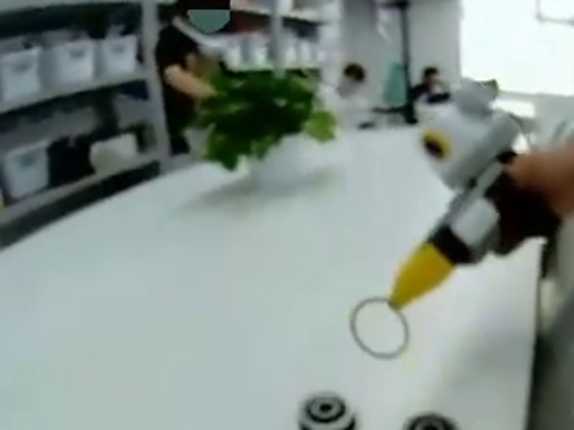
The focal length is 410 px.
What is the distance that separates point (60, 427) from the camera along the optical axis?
1.016 feet

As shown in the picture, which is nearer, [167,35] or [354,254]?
[354,254]

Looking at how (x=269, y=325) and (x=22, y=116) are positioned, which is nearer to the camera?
(x=269, y=325)

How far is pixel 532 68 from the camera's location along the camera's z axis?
4.168m

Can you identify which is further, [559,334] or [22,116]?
[22,116]

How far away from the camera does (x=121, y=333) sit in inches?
18.08

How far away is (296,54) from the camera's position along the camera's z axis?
3.984 m

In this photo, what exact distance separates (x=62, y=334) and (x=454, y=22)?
5517 mm

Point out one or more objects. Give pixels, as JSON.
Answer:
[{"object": "ring", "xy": [379, 329]}]

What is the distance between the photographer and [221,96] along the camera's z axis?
92.1 centimetres

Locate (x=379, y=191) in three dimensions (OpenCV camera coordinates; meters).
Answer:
(0.199, -0.055, 0.877)

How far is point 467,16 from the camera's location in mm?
4509

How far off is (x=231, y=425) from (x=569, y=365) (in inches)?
11.94

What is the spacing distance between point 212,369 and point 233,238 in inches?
13.97

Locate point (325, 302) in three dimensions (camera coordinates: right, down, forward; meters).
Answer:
(0.044, 0.100, 0.462)

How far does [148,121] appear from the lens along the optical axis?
3057 millimetres

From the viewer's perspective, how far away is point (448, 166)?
12.40 inches

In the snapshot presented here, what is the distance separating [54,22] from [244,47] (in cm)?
174.7
